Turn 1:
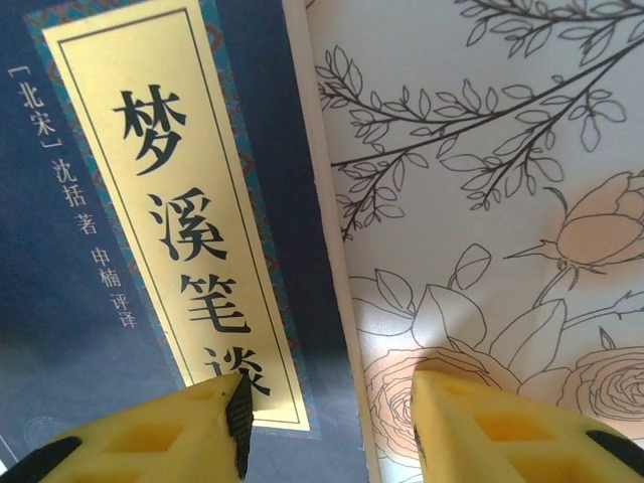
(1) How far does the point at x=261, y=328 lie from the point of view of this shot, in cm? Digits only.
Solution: 9
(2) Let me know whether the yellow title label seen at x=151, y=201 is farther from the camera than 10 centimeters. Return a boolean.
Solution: False
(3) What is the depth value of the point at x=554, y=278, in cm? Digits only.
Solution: 7
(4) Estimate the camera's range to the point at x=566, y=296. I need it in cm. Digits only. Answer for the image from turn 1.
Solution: 8
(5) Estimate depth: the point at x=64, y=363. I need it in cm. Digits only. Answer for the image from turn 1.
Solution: 10
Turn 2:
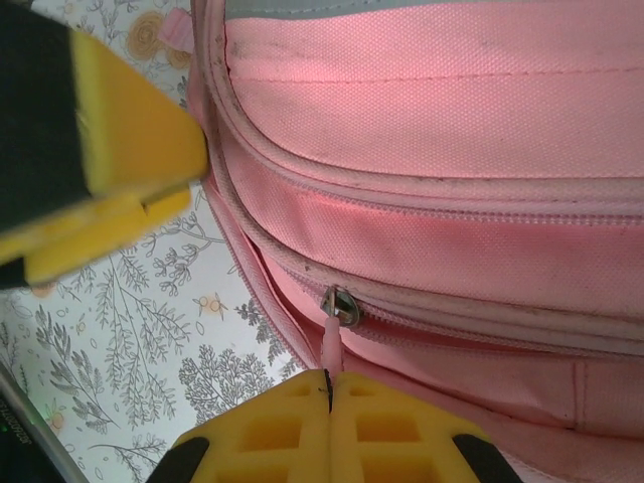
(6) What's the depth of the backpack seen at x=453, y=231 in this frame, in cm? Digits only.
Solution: 10
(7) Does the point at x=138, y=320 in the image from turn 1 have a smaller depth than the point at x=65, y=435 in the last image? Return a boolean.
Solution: True
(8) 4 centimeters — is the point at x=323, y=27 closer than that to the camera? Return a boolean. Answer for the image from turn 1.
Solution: False
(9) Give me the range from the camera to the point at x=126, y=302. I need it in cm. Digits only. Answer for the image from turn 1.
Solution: 9
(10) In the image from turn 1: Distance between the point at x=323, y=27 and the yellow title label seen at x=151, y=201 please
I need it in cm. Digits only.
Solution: 5
